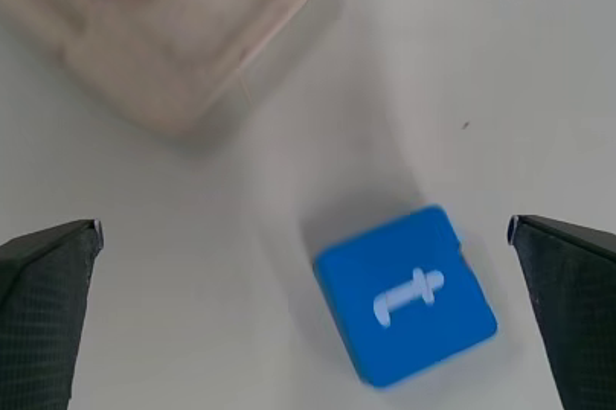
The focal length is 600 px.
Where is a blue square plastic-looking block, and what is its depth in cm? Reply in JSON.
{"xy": [404, 296], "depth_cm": 13.0}
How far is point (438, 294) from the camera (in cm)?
13.0
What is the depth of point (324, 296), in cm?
13.7
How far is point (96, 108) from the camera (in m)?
0.14
